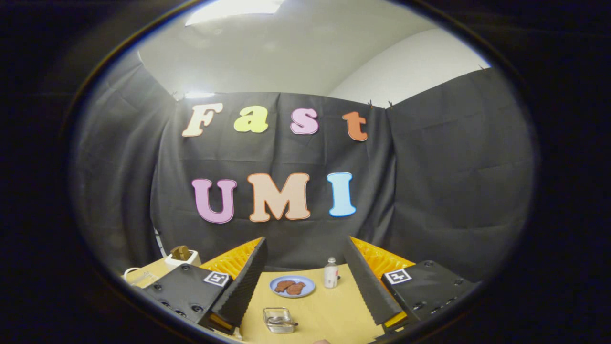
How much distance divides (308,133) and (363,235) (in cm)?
87.6

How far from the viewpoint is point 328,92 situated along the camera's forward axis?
267.1cm

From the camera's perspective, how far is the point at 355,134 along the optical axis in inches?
43.52

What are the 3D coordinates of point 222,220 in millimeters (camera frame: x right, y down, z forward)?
(-527, 293, 828)

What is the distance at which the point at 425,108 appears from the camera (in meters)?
0.756

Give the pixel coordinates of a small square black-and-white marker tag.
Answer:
[398, 276]

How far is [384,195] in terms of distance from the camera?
1.010 meters

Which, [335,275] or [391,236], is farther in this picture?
[391,236]

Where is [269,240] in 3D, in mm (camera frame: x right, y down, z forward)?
(-235, 434, 865)

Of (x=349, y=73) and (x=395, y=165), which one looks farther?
(x=349, y=73)

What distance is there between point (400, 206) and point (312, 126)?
2.964 feet

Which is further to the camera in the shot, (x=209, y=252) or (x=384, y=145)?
(x=384, y=145)

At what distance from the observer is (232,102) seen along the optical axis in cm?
98.8

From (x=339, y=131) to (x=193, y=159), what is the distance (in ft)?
3.493

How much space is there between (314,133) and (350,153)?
0.978 ft

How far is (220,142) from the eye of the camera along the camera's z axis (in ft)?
2.982

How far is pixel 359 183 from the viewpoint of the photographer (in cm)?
102.0

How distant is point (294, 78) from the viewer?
218.6 centimetres
